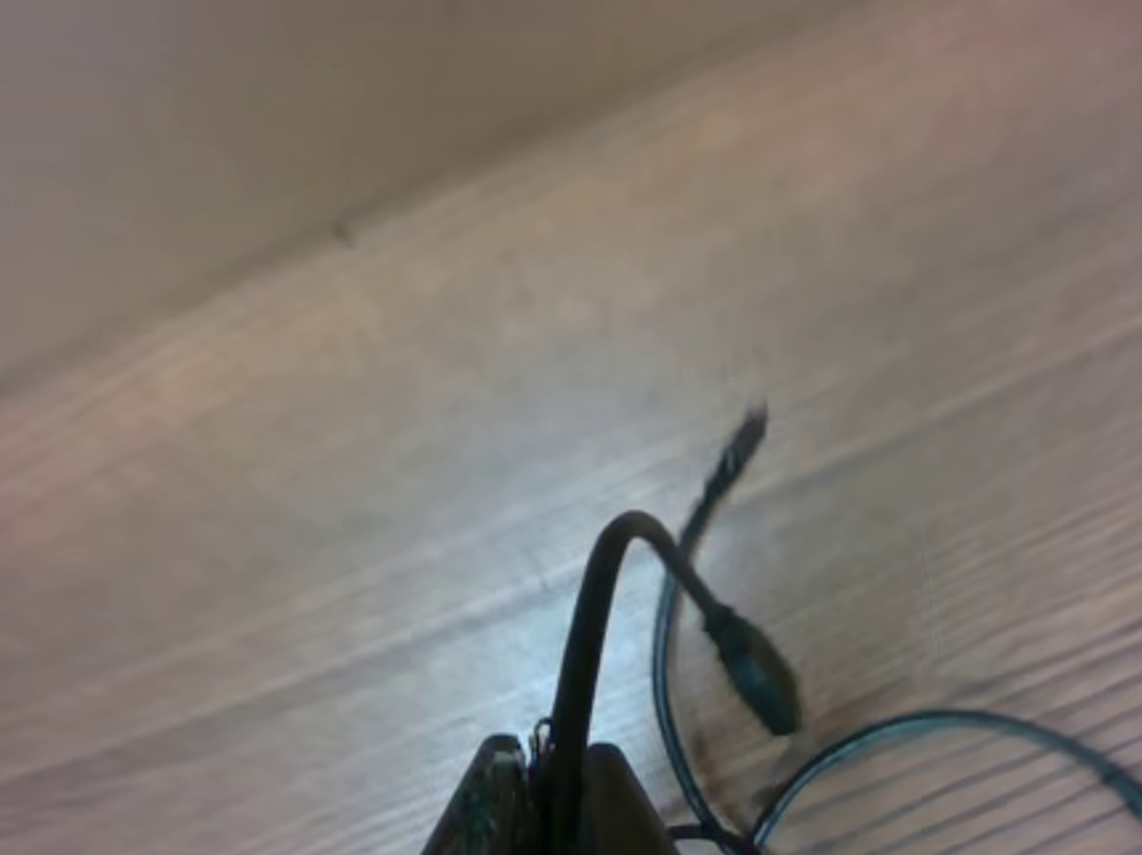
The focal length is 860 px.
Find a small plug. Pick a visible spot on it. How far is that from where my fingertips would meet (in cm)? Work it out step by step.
Where the fingertips would meet: at (572, 785), depth ≈ 9.5 cm
Small plug: at (760, 675), depth ≈ 29.6 cm
Forward = object depth - fingertip depth = 29.6 - 9.5 = 20.1 cm
Right of the fingertips ≈ 6.4 cm
Down from the fingertips ≈ 3.6 cm
Distance = √(forward² + right² + down²) = √(20.1² + 6.4² + 3.6²) = 21.4 cm
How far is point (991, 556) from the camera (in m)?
0.293
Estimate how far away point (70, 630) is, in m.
0.330
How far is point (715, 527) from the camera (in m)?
0.307
